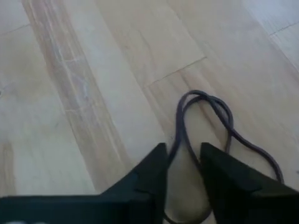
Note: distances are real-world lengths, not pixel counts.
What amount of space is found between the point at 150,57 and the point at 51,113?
61 millimetres

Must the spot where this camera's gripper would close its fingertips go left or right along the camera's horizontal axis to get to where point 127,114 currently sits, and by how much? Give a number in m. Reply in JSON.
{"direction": "left", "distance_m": 0.029}

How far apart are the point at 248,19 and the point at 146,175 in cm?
11.1

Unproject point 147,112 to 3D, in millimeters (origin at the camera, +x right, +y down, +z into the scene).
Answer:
(-1, 1, 106)

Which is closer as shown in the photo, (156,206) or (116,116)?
(156,206)

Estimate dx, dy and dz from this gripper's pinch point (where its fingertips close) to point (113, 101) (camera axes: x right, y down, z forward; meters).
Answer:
(-0.037, -0.026, 0.000)

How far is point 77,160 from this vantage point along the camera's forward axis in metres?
0.102

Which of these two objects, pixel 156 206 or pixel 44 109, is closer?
pixel 156 206

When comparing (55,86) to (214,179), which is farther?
(55,86)

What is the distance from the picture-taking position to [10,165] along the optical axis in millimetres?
103

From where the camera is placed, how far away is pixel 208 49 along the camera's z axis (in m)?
0.114

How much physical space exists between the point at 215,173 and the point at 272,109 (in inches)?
2.09

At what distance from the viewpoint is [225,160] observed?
0.260ft

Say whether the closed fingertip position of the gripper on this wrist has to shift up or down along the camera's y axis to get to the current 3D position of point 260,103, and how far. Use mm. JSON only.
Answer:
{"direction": "up", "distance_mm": 25}

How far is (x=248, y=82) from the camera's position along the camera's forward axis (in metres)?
0.108

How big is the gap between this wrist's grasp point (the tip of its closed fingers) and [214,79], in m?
0.042

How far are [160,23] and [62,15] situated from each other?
0.059m

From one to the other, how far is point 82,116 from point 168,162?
50 mm

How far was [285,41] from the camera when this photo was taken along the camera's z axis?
11.4 centimetres

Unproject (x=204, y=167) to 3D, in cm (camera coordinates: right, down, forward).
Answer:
(2.6, 2.7, 9.4)

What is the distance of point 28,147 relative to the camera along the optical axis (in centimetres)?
10.5

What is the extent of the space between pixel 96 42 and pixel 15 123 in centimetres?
6.1

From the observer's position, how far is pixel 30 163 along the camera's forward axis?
103 millimetres

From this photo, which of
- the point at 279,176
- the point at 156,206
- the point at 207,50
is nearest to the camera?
the point at 156,206

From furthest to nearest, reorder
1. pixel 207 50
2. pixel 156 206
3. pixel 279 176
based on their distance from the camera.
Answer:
pixel 207 50 > pixel 279 176 > pixel 156 206

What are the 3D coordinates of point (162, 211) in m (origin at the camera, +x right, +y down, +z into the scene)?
(0.005, 0.040, 0.080)

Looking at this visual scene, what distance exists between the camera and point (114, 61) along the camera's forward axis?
115 mm
